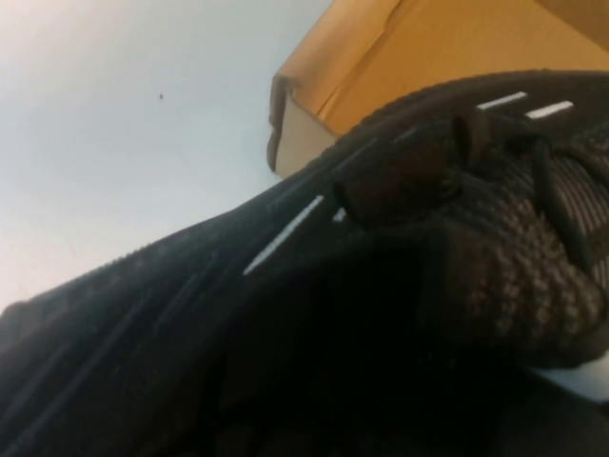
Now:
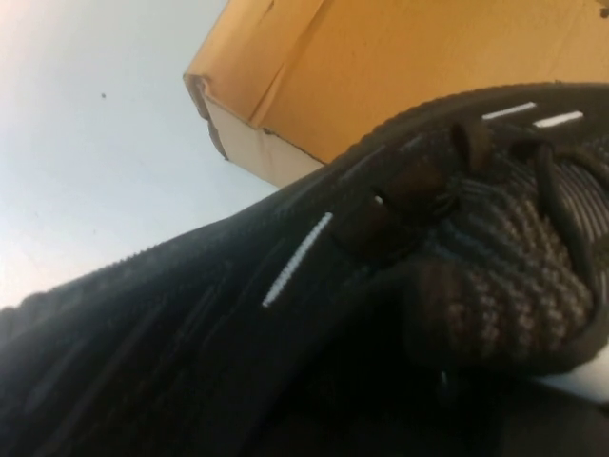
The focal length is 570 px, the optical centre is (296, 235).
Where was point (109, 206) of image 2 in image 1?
[153, 207]
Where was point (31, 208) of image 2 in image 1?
[76, 202]
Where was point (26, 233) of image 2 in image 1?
[67, 225]
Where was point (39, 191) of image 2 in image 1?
[86, 186]
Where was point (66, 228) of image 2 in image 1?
[107, 224]
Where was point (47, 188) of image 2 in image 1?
[94, 183]
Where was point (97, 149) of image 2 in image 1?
[147, 152]
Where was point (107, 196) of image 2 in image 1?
[151, 198]
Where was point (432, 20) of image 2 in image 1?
[476, 70]
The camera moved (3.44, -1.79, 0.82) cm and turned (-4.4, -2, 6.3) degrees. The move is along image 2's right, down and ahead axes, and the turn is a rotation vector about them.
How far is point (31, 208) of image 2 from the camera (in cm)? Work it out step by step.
Same point in image 1: (76, 202)
Lens distortion: small
Without the rotation = (76, 202) rotated by (4.4, 2, -6.3) degrees = (93, 182)
Disparity in x = 93 − 31 = 62 px
Pixels from centre = 93 − 296 = -203 px
Depth = (focal length × move right − pixels from centre × move ahead) ÷ disparity = (570 × 3.44 − (-203) × 0.82) ÷ 62 = (1960.8 − (-166.46)) ÷ 62 = 2127.26 ÷ 62 = 34.3 cm
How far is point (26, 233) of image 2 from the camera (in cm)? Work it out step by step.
Same point in image 1: (67, 225)
Lens distortion: small
Without the rotation = (67, 225) rotated by (4.4, 2, -6.3) degrees = (87, 205)
Disparity in x = 87 − 26 = 61 px
Pixels from centre = 87 − 296 = -209 px
Depth = (focal length × move right − pixels from centre × move ahead) ÷ disparity = (570 × 3.44 − (-209) × 0.82) ÷ 61 = (1960.8 − (-171.38)) ÷ 61 = 2132.18 ÷ 61 = 35.0 cm
